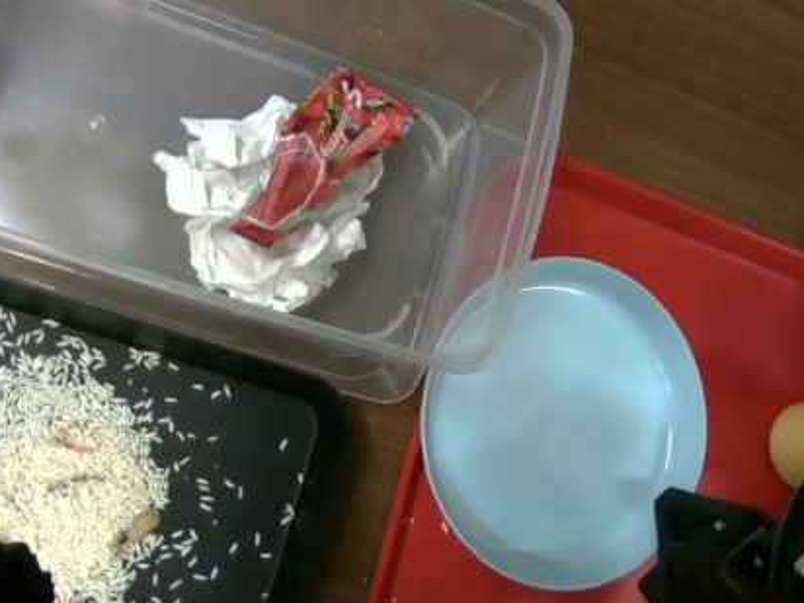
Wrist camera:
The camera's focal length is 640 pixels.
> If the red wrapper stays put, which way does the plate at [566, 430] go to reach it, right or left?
left
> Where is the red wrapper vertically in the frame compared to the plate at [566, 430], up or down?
up
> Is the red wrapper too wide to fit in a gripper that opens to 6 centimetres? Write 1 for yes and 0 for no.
0
